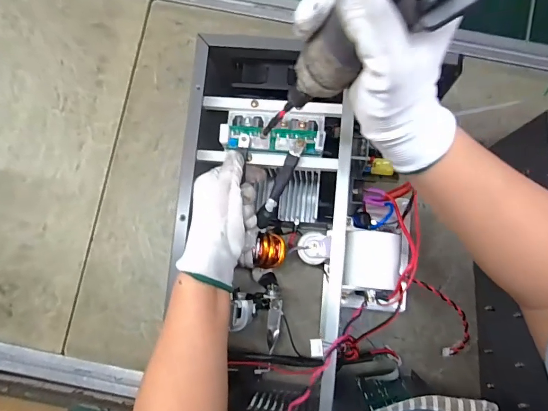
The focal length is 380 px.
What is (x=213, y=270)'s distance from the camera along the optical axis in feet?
1.20

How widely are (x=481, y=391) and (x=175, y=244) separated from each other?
501 millimetres

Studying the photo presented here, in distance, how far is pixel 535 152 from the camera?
0.41 meters

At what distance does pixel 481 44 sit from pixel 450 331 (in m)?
0.54

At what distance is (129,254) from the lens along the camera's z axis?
24.07 inches

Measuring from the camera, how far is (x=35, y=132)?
0.65m

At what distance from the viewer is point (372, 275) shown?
41.1 centimetres

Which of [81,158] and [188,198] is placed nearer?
[188,198]

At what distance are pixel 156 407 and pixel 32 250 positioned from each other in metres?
0.43

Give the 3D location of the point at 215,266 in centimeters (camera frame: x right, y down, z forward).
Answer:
(-5.6, 6.0, 36.6)

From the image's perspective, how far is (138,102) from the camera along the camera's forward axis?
649mm

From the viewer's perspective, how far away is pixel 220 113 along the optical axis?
1.583 feet

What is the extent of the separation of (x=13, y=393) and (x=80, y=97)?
472 millimetres

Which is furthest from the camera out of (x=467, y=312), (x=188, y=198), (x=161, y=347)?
(x=467, y=312)

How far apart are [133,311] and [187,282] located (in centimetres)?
30.0

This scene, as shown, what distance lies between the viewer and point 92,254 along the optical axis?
2.010 feet

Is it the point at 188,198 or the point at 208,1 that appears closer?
the point at 188,198

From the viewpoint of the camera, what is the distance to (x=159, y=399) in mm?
315

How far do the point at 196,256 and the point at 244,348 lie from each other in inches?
10.40

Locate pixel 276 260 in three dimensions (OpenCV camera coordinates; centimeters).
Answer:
(0.4, 7.2, 48.4)

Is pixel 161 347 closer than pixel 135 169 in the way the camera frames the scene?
Yes

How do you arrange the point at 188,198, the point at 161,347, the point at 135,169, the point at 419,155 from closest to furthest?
1. the point at 419,155
2. the point at 161,347
3. the point at 188,198
4. the point at 135,169

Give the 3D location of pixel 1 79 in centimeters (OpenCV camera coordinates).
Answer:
(-44.9, -20.5, 67.4)
